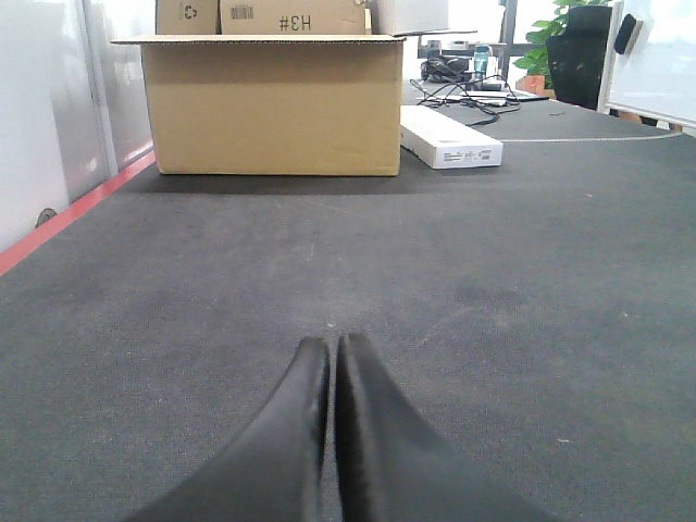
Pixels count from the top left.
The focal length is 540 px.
Work out how far point (255, 145) is from the camera's viewpoint. Report lengths in cm. A rough figure will do. Write numbers in words.
Answer:
ninety-eight centimetres
i need the depth for point (83, 67)
Report lengths in cm. A rough figure will do. Write numbers in words.
Answer:
ninety-eight centimetres
camera to point (561, 123) distance pls
Report lengths in cm. A rough figure will do. Write numbers in words.
Answer:
one hundred fifty-six centimetres
distance from camera to point (637, 144)? Report lengths in cm. A rough figure will do. Write numbers in words.
Answer:
one hundred twenty-seven centimetres
the camera and point (496, 129) more than 300 centimetres apart? Write 1 for yes and 0 for no.
Answer:
0
